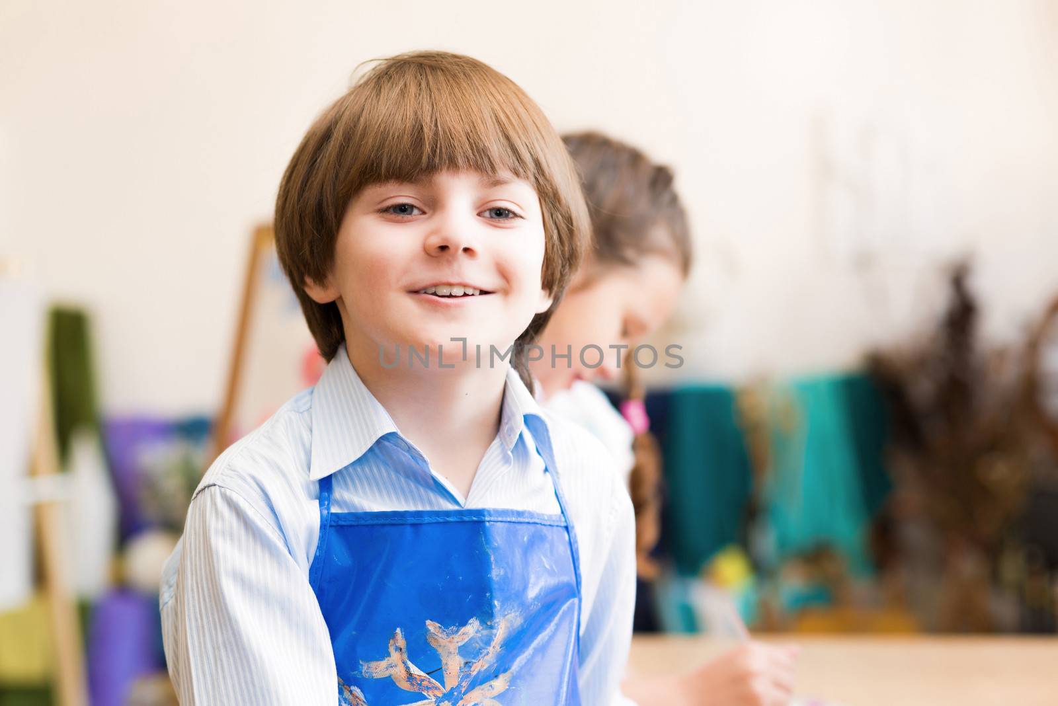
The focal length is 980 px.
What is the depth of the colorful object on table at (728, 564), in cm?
270.1
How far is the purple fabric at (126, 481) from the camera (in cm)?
291.4
